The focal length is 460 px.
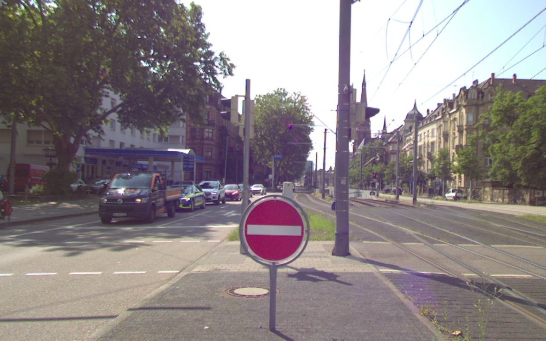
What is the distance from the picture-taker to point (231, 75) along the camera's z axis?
36935 mm

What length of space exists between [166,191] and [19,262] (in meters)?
10.6

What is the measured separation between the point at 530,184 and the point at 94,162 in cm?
5062

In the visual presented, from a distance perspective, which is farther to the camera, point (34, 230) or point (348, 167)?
point (34, 230)

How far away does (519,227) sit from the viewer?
17.1m

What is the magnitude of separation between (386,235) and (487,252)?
144 inches

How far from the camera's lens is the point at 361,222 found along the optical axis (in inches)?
734

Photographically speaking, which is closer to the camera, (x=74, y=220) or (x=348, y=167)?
(x=348, y=167)

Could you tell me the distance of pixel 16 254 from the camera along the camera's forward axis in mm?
10051

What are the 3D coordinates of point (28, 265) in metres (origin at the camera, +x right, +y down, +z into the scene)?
(-4.33, 1.65, 8.57)

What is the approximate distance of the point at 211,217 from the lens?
22323 mm

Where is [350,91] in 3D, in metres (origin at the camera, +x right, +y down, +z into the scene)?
(1.58, -1.55, 9.12)

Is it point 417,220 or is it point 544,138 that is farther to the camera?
point 544,138

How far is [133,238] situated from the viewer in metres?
12.9

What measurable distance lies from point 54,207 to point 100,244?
1679 centimetres

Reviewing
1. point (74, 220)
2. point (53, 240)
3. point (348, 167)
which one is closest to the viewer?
point (348, 167)

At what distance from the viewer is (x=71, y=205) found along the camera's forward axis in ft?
94.3

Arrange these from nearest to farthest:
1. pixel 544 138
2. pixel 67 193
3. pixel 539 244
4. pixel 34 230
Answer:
pixel 539 244 < pixel 34 230 < pixel 67 193 < pixel 544 138

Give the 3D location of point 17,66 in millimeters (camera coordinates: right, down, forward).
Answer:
(-14334, -5719, 27132)

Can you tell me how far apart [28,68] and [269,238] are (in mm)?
23034

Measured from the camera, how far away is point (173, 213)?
68.6 feet

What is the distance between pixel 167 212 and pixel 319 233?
9223 millimetres

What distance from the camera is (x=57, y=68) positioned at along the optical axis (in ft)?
95.0
